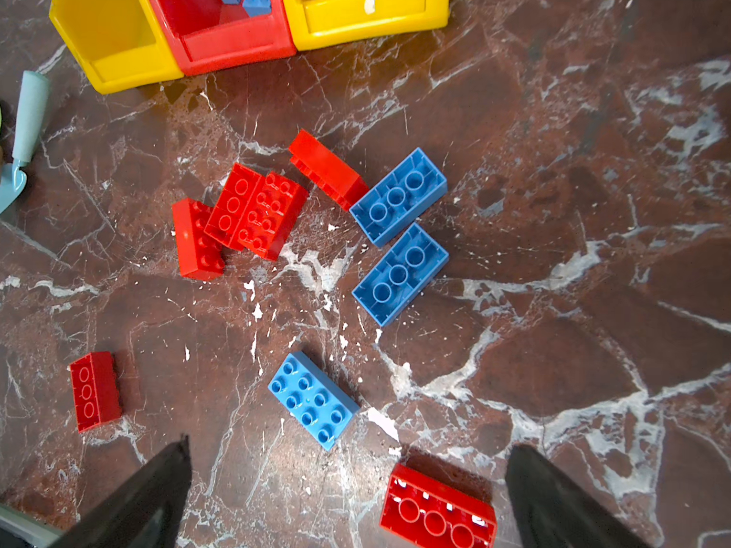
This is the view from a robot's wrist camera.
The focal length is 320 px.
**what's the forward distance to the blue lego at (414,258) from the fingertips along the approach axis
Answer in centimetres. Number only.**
14.6

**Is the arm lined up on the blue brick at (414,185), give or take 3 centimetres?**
no

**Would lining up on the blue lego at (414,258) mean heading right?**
yes

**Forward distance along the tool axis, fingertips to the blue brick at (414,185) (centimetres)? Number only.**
17.7

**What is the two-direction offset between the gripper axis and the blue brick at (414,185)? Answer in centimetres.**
right 5.0 / up 3.6

